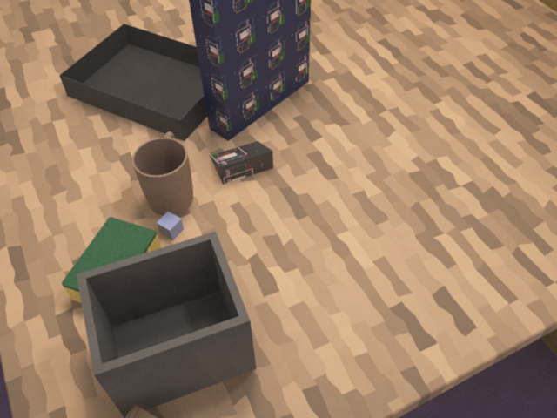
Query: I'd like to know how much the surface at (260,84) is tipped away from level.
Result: ~90 deg
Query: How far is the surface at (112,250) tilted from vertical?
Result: ~90 deg
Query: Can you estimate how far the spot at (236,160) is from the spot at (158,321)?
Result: ~26.4 centimetres
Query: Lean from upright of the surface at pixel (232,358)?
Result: ~0 deg
